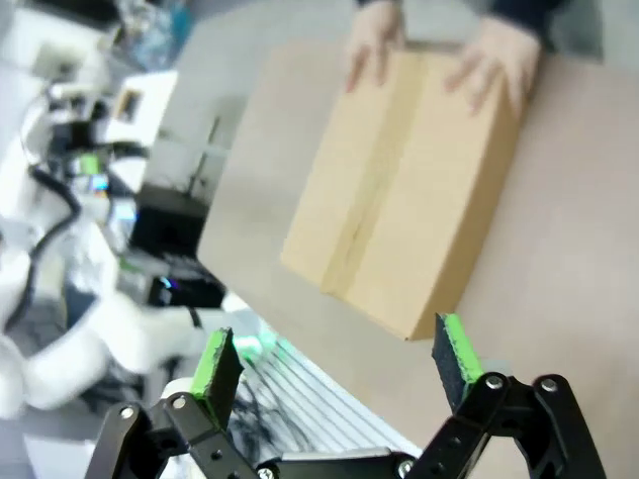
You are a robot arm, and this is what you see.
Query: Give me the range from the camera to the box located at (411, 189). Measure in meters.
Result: 0.430m or so.
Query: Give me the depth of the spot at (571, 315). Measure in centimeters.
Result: Roughly 36.7cm from the viewpoint.
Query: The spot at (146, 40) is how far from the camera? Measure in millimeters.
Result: Depth: 3505mm.
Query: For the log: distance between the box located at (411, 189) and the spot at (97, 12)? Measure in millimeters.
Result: About 5435mm apart.
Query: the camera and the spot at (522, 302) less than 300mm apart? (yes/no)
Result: No.
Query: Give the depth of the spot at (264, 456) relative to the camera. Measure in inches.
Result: The depth is 33.5in.
